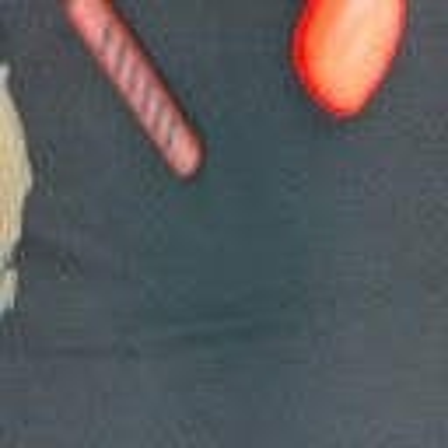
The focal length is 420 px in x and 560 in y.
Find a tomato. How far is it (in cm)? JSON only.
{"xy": [351, 50], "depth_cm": 22.4}
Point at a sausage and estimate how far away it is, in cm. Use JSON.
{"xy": [134, 85], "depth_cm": 25.3}
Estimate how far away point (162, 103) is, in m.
0.258
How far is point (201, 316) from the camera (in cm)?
31.2
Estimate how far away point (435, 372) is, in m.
0.324
